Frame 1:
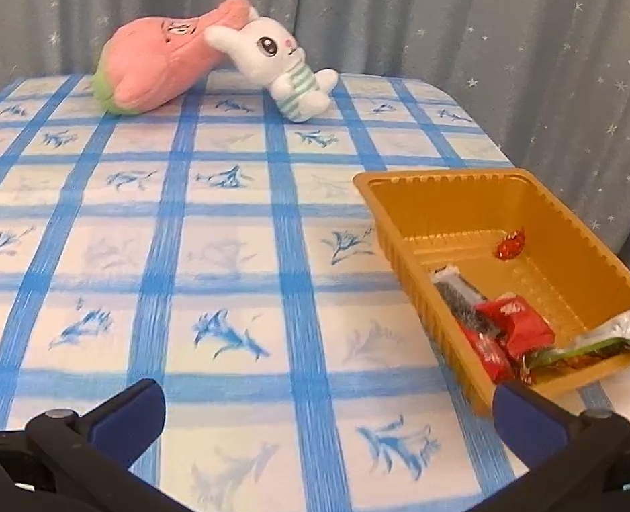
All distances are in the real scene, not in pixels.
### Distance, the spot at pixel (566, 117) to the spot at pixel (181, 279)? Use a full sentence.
Measured point to point, the spot at pixel (566, 117) and the spot at pixel (181, 279) are 104.6 centimetres apart.

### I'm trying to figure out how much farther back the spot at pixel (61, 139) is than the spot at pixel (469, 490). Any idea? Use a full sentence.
Relative to the spot at pixel (469, 490), the spot at pixel (61, 139) is further back by 29.6 centimetres.

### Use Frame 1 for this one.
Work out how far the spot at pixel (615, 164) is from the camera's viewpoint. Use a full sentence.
Looking through the camera, the spot at pixel (615, 164) is about 108.6 centimetres away.

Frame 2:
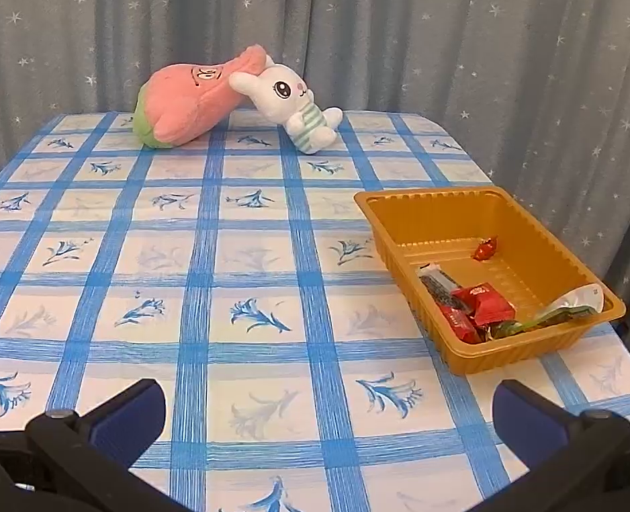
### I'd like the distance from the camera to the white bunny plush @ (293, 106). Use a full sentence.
In camera coordinates, the white bunny plush @ (293, 106) has a depth of 74.7 centimetres.

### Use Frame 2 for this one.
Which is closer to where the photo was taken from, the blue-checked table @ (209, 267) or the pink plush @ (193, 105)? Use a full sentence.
From the camera's viewpoint, the closer of the blue-checked table @ (209, 267) and the pink plush @ (193, 105) is the blue-checked table.

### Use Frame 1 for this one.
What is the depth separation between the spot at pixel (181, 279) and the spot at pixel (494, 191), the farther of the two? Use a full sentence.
From the viewpoint, the spot at pixel (494, 191) is farther than the spot at pixel (181, 279) by approximately 8.5 centimetres.

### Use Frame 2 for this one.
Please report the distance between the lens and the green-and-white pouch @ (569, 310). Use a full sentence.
Looking through the camera, the green-and-white pouch @ (569, 310) is about 40.7 centimetres away.

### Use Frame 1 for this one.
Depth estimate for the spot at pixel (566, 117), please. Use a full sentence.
The range from the camera to the spot at pixel (566, 117) is 108.2 centimetres.

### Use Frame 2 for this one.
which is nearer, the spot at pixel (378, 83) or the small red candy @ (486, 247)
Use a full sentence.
Of the spot at pixel (378, 83) and the small red candy @ (486, 247), the one in front from the camera's view is the small red candy @ (486, 247).

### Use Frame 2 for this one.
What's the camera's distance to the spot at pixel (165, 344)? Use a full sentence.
From where the picture was taken, the spot at pixel (165, 344) is about 44.7 centimetres away.

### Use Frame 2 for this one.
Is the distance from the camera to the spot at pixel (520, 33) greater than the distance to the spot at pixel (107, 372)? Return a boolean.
true

